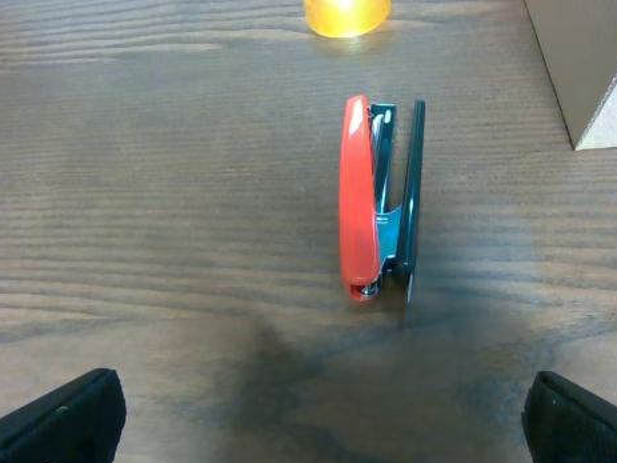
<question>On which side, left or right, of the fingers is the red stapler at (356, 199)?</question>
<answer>Right.</answer>
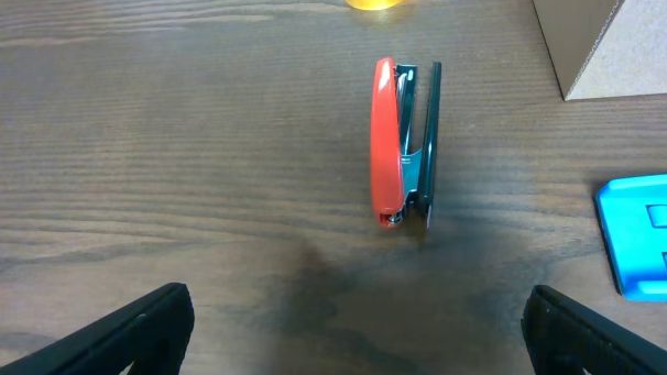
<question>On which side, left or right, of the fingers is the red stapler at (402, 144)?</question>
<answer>Right.</answer>
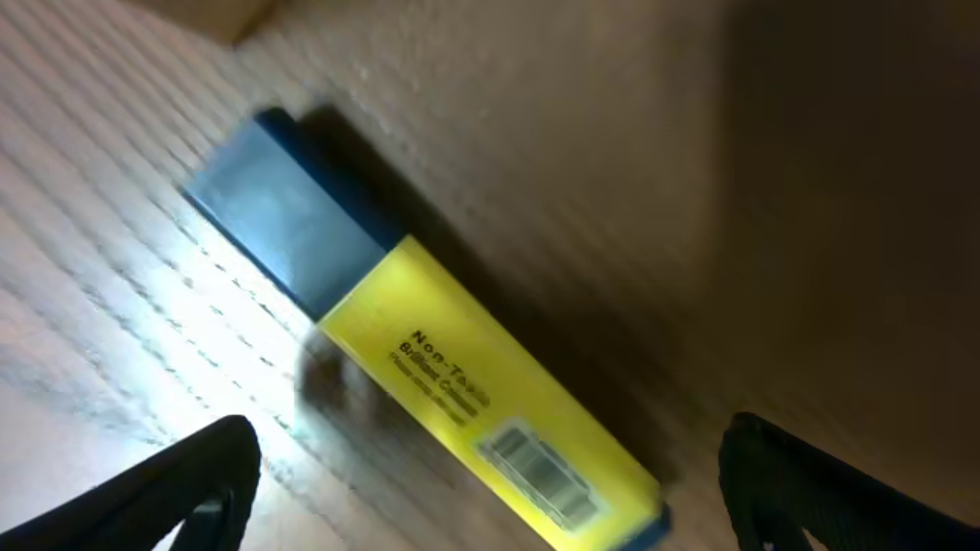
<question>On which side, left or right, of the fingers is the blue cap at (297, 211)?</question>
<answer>Left.</answer>
